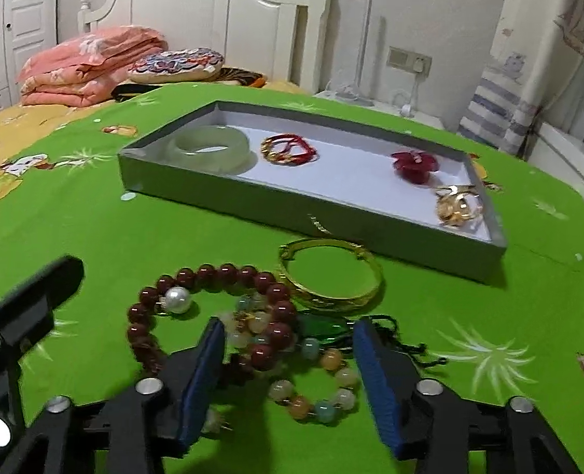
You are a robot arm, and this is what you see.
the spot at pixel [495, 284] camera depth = 18.7cm.
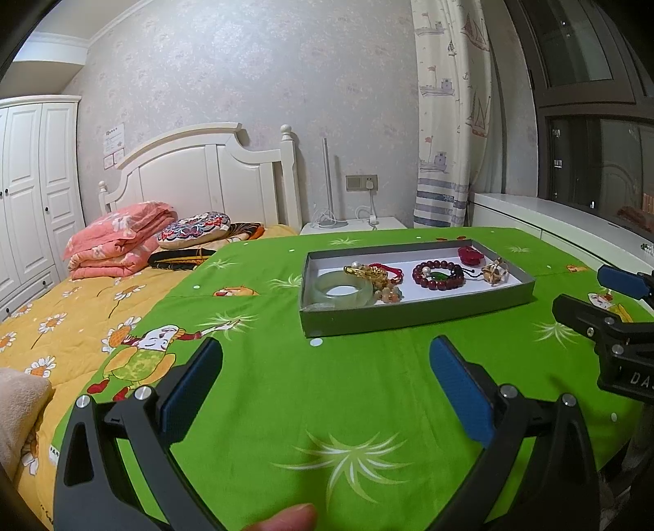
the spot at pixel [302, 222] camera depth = 139.5cm.
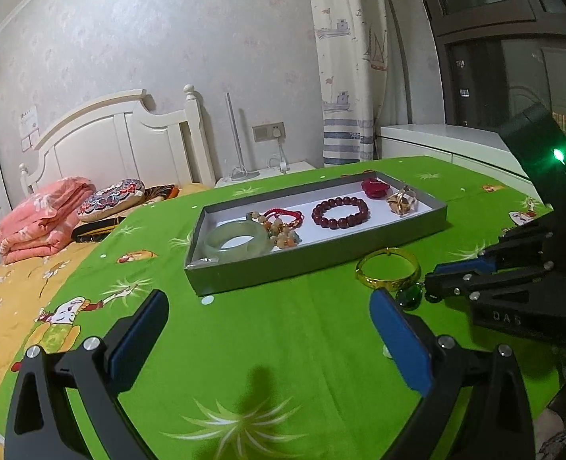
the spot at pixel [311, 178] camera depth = 49.9cm.
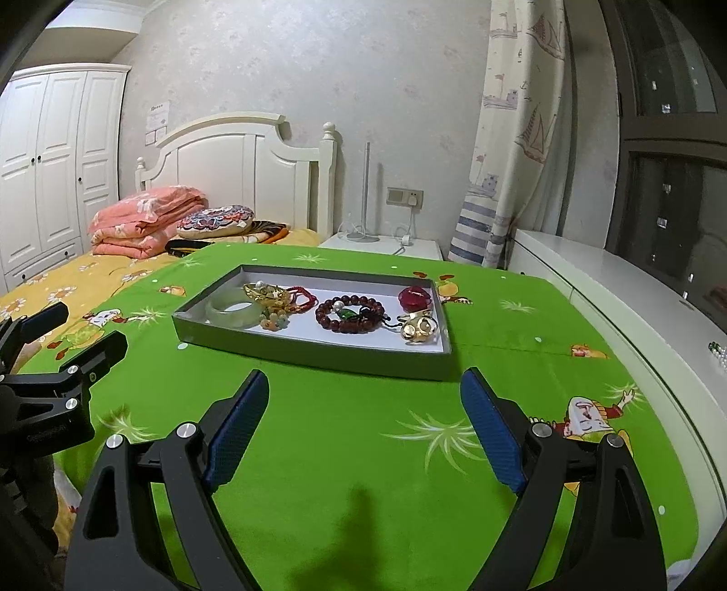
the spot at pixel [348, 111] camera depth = 112.2cm.
